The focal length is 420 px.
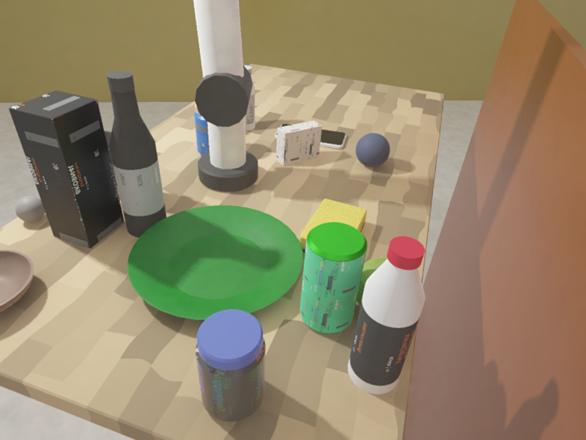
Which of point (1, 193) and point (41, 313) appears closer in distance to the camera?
point (41, 313)

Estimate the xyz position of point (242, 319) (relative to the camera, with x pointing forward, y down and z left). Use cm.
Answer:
(39.1, 9.2, 4.7)

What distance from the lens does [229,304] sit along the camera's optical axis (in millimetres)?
520

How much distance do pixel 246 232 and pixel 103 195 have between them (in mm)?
209

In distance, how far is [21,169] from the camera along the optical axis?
2434mm

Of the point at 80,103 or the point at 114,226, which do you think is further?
the point at 114,226

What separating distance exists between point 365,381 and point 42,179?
475mm

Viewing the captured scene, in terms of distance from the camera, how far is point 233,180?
728mm

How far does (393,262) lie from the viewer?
0.36 m

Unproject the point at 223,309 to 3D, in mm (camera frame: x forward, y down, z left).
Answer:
(508, 107, 83)

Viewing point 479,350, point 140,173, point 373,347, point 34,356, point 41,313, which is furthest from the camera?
point 479,350

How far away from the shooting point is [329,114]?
106.0 centimetres

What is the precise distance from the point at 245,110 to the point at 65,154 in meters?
0.27

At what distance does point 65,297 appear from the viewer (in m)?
0.53

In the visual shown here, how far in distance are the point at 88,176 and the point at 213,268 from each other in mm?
206

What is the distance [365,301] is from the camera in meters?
0.39

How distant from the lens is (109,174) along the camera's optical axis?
1.969 feet
